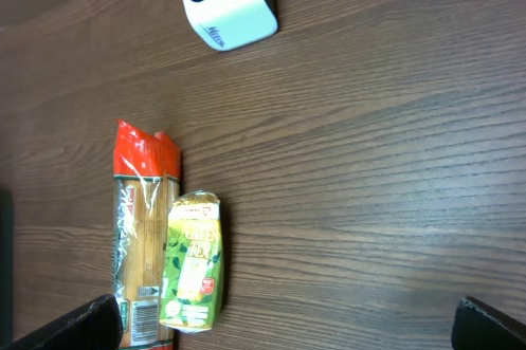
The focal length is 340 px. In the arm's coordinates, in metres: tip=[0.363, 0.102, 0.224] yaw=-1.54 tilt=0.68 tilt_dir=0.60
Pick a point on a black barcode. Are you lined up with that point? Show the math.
Black barcode: pixel (145, 308)
Going straight down, the gripper lands at: (390, 260)
Offset right in the picture ≈ -0.242 m
Offset up in the picture ≈ -0.055 m
Picture right, in the arm's axes = (cos(yaw), sin(yaw)) = (cos(-1.54), sin(-1.54)) = (0.031, -1.000)
Picture up, in the arm's axes = (-sin(yaw), cos(yaw)) = (1.000, 0.031)
Move = offset right × picture right + offset up × picture up = -0.242 × (0.031, -1.000) + (-0.055) × (1.000, 0.031) = (-0.063, 0.240) m
Target = tip + move = (0.363, 0.102) + (-0.063, 0.240) = (0.300, 0.342) m
Length of the move = √((-0.063)² + 0.240²) = 0.248 m
Lined up (within 0.02 m)? 0.248 ≥ 0.02, so no
